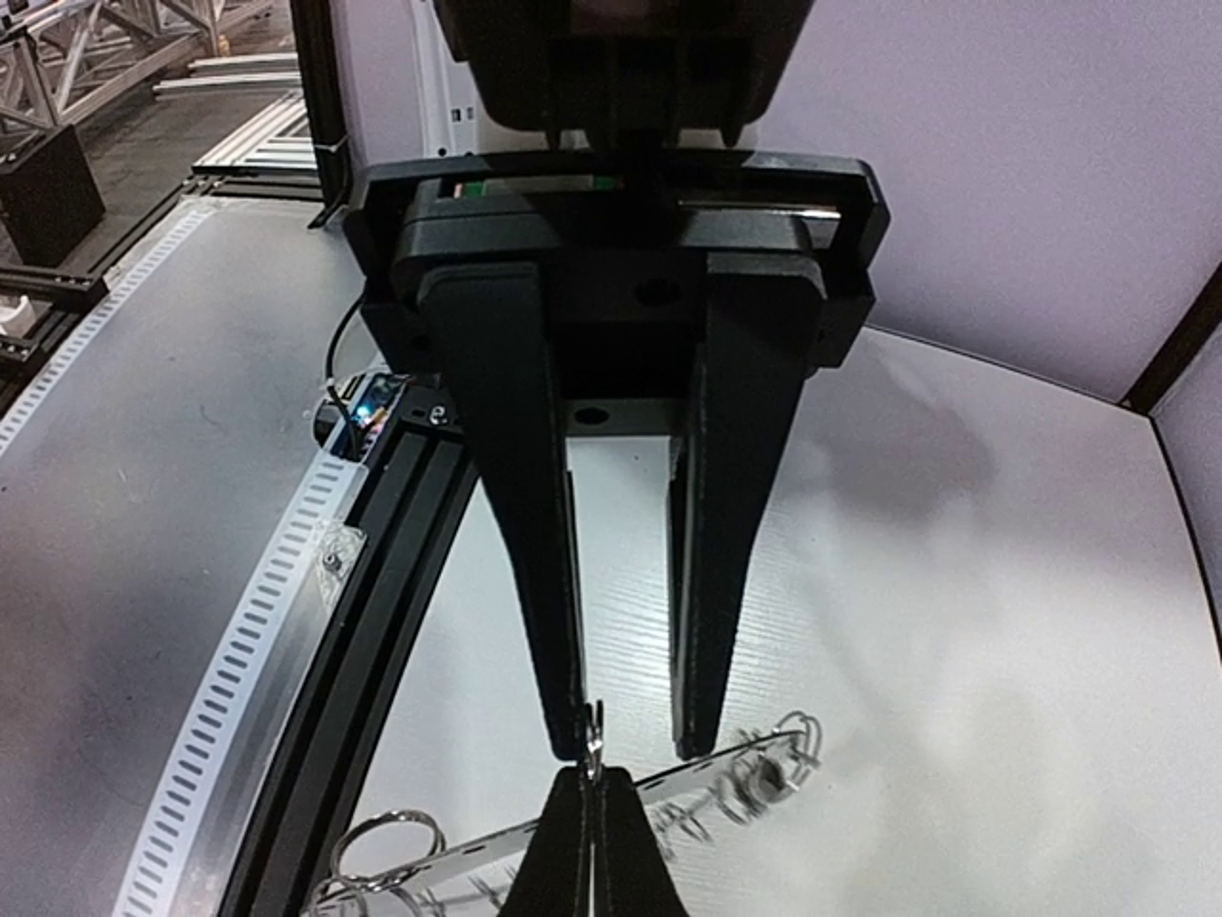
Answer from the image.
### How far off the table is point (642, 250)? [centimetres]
33.2

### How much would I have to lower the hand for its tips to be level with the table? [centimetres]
28.3

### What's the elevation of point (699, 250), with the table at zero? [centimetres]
33.3

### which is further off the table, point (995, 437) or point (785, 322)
point (785, 322)

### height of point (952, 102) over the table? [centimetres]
23.6

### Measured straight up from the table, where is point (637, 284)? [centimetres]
32.7

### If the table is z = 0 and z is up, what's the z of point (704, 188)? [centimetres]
33.2

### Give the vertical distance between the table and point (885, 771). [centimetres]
0.0

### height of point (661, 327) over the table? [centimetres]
32.0

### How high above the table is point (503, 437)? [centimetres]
31.1

